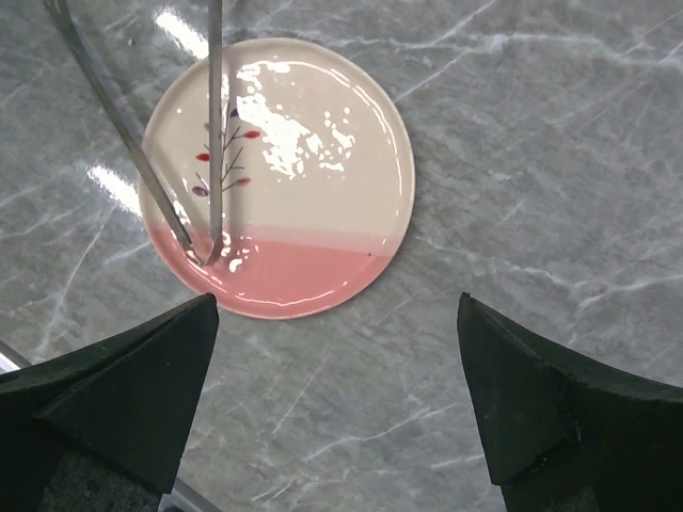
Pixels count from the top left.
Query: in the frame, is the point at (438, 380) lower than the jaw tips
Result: Yes.
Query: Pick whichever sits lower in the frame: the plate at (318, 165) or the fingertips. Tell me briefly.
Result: The fingertips are lower in the frame.
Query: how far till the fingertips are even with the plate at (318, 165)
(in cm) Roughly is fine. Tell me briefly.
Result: 17 centimetres or so.
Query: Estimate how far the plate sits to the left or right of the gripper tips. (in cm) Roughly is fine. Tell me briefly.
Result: Best guess: 2 centimetres to the left.
